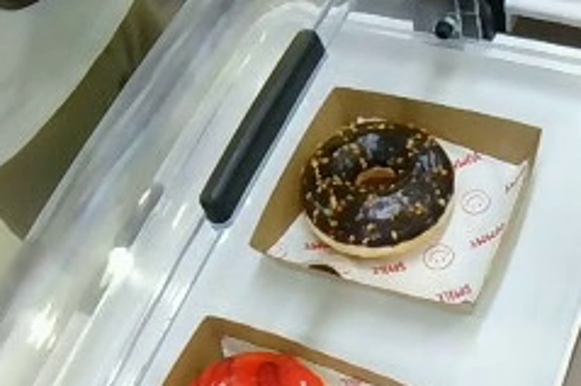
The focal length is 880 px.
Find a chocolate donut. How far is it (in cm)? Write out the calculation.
Position in the image: (380, 178)
Endpoints: (302, 188), (453, 188)
Apparent span = 453 - 302 = 151 px
Actual span ≈ 9.0 cm
Distance = focal length * actual span / apparent span = 880 * 9.0 / 151 = 52.5 cm
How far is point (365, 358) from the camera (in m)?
0.492
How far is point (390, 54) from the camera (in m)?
0.597
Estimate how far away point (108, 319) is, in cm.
31.3
